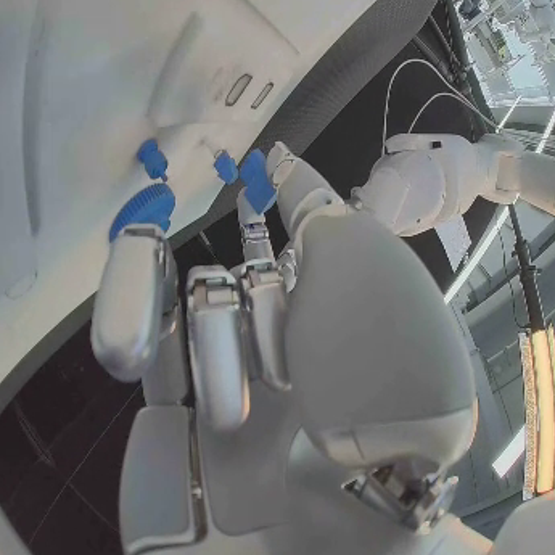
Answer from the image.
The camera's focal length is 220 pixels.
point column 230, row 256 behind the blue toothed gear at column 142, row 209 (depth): 87.8 cm
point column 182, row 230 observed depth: 30.7 cm
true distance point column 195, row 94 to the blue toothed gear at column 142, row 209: 7.7 cm
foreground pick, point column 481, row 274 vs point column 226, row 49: point column 226, row 49
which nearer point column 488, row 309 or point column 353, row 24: point column 353, row 24
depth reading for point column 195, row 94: 9.7 cm
